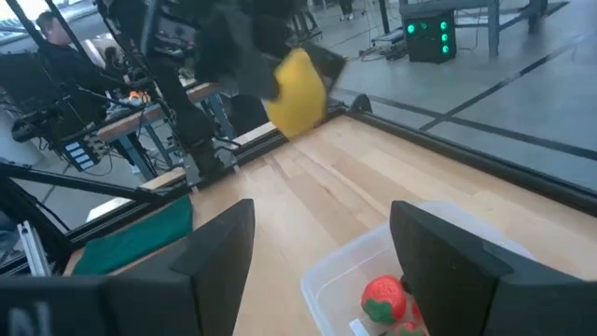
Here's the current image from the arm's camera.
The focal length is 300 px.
* **camera depth of the point at x=138, y=260:** 0.556 m
* **the tub @ x=347, y=284 z distance from camera:** 0.314 m
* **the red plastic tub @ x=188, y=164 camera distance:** no red plastic tub in this image
